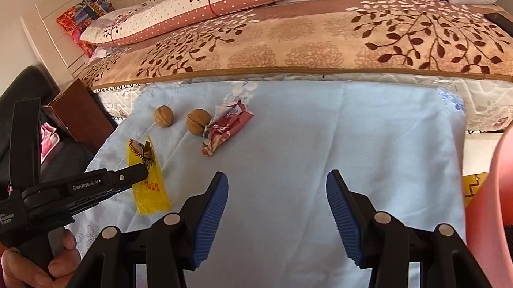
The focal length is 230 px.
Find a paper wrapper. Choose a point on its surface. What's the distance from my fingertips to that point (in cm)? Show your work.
Where the fingertips would meet: at (280, 181), depth ≈ 12.9 cm
Paper wrapper: at (230, 117), depth ≈ 27.5 cm
Forward = object depth - fingertip depth = 27.5 - 12.9 = 14.6 cm
Right of the fingertips ≈ -6.0 cm
Down from the fingertips ≈ -3.9 cm
Straight-line distance = sqrt(forward^2 + right^2 + down^2) = sqrt(14.6^2 + (-6.0)^2 + (-3.9)^2) = 16.3 cm
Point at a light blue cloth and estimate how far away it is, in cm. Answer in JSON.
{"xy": [277, 280], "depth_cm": 14.4}
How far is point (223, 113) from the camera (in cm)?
27.2
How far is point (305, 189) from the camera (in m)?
0.20
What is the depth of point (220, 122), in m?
0.27
